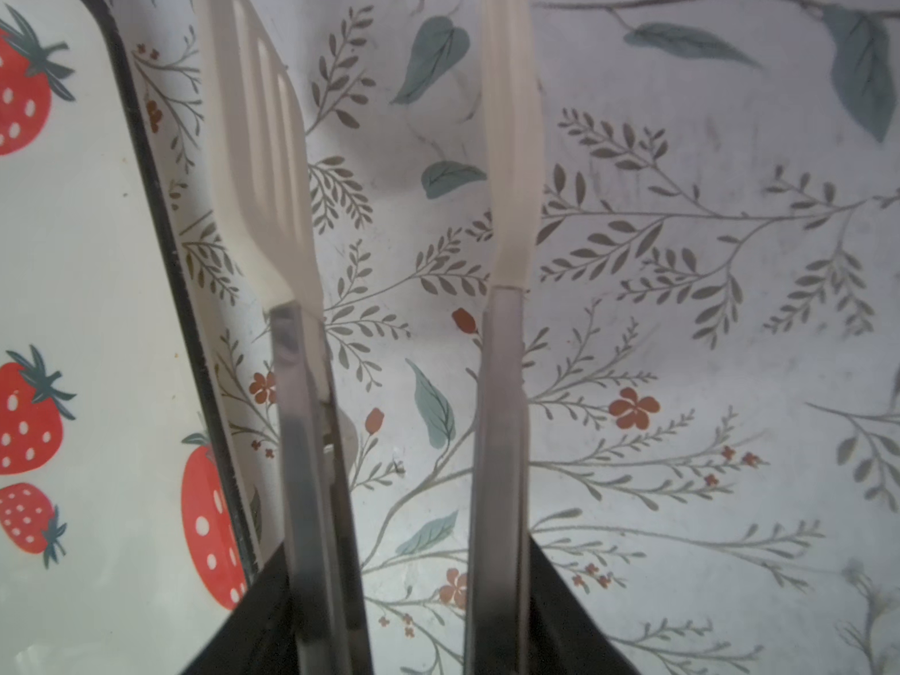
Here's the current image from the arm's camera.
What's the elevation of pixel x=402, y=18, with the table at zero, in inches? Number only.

0.0

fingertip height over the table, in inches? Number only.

2.1

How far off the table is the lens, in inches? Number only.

5.6

